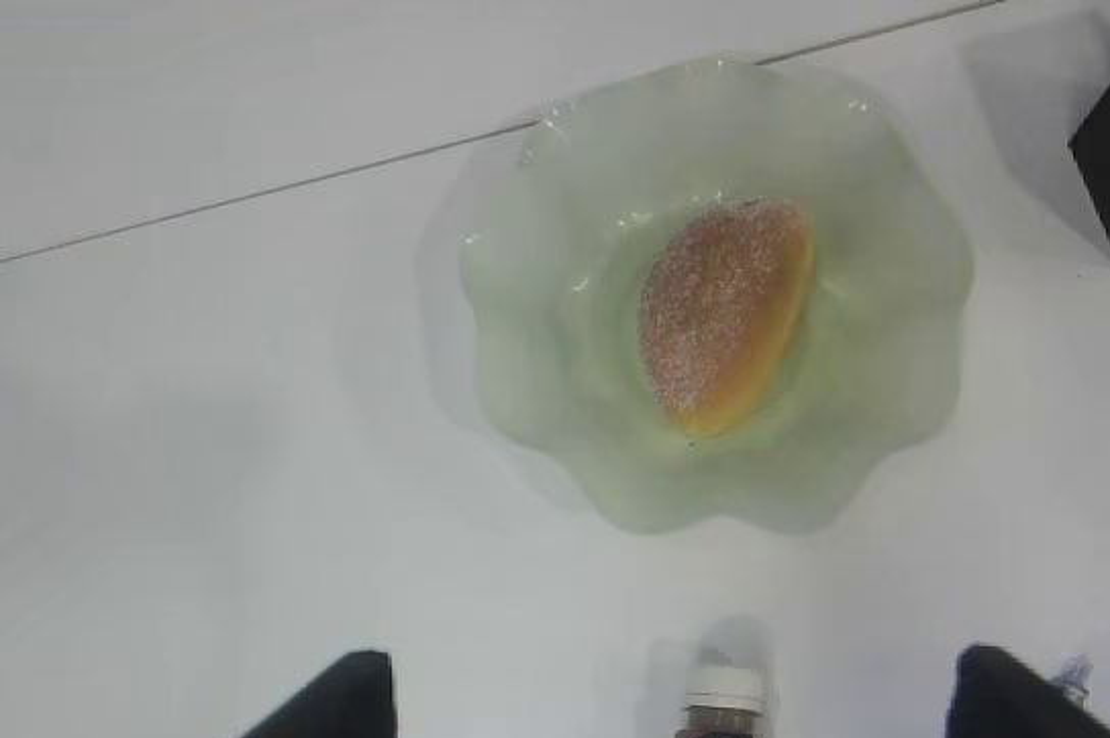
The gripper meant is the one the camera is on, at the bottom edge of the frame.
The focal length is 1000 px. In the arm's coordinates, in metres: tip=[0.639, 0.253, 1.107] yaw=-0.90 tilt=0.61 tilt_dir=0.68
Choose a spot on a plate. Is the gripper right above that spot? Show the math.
Plate: at (900, 388)
Where the gripper would land: (665, 709)
Offset right in the image ≈ 0.104 m
Offset up in the image ≈ 0.139 m
Image right, in the arm's axes = (cos(yaw), sin(yaw)) = (cos(-0.90), sin(-0.90)) = (0.622, -0.783)
Image up, in the arm's axes = (-sin(yaw), cos(yaw)) = (0.783, 0.622)
Move = offset right · image right + offset up · image up = 0.104 · (0.622, -0.783) + 0.139 · (0.783, 0.622) = (0.174, 0.005) m
Target = tip + move = (0.639, 0.253) + (0.174, 0.005) = (0.813, 0.258) m
Distance to move = √(0.174² + 0.005²) = 0.174 m
Lined up (within 0.02 m)? 0.174 ≥ 0.02, so no
